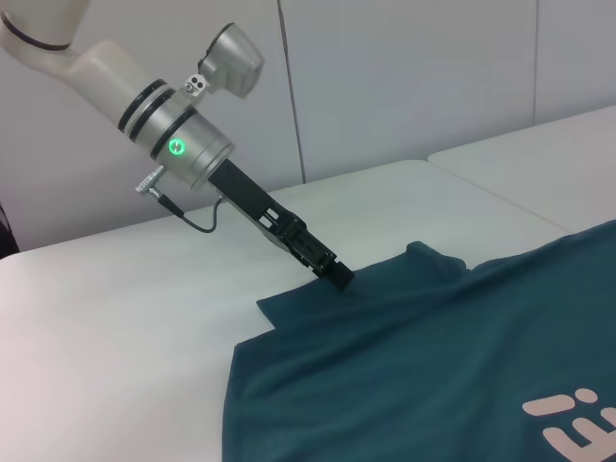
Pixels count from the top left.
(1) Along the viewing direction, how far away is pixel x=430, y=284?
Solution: 526 mm.
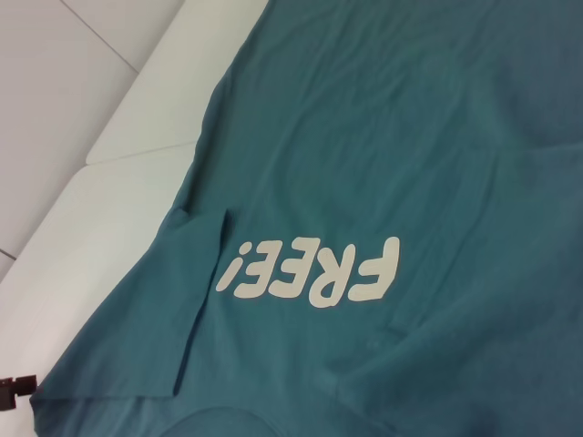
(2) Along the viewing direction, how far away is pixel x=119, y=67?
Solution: 991 mm.
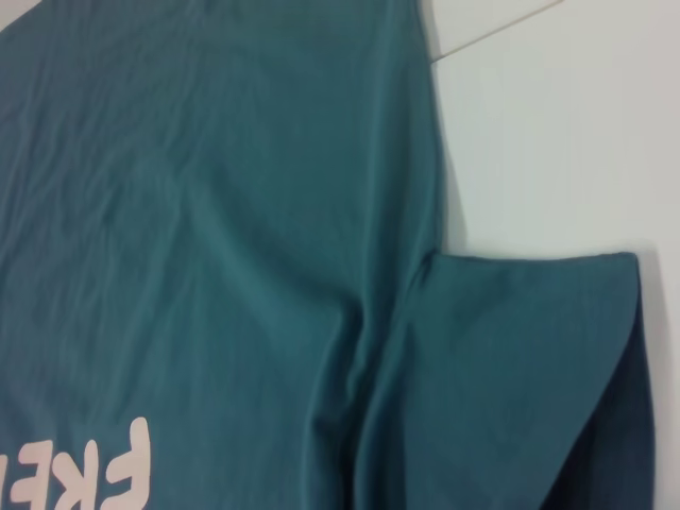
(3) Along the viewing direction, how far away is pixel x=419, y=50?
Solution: 330 mm.
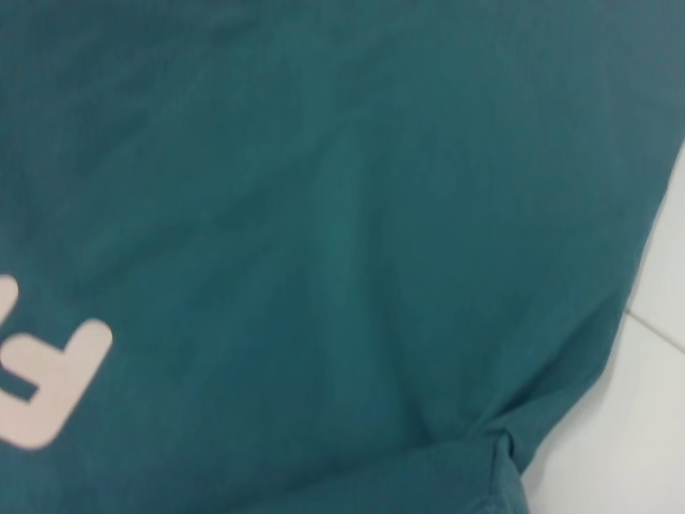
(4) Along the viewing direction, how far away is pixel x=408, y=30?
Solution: 350 mm.
